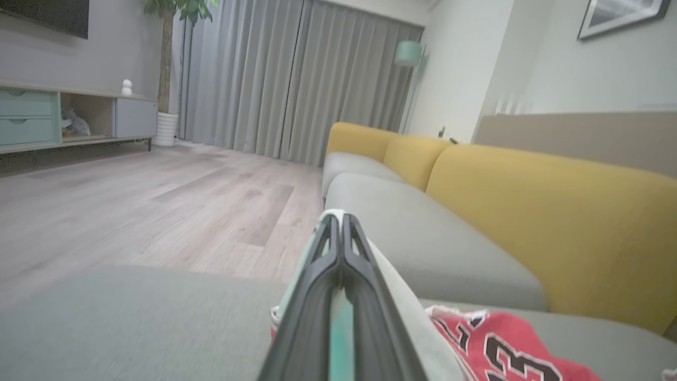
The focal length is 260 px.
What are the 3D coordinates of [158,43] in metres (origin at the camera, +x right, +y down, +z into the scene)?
(-1.947, -1.716, 2.710)

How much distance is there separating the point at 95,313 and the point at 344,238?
34.3cm

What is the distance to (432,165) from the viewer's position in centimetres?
165.8

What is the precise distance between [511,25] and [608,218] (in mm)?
1607

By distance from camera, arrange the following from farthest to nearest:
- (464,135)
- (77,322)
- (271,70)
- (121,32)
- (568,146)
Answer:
(271,70) > (121,32) > (464,135) > (568,146) > (77,322)

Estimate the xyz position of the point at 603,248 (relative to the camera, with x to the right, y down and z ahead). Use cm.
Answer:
(63.7, 11.3, 59.1)

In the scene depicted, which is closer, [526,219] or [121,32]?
[526,219]

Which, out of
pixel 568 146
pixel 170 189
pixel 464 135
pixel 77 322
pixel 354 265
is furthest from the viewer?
pixel 464 135

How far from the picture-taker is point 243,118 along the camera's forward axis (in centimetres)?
348.0

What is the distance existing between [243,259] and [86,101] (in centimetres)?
202.8

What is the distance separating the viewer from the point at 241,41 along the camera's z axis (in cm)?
322.1

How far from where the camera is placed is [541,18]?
1585 millimetres

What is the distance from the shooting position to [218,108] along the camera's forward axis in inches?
134.92

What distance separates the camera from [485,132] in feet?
5.486

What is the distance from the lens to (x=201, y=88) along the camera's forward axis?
3.345 meters

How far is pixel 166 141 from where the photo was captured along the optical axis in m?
2.791

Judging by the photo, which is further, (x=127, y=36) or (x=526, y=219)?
(x=127, y=36)

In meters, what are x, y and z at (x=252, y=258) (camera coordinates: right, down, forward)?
(-0.369, 0.245, 1.109)

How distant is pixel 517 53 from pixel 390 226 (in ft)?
5.575

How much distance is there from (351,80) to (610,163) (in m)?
3.045

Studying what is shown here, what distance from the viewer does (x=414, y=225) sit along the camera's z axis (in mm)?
807

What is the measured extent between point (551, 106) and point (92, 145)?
3.609 metres
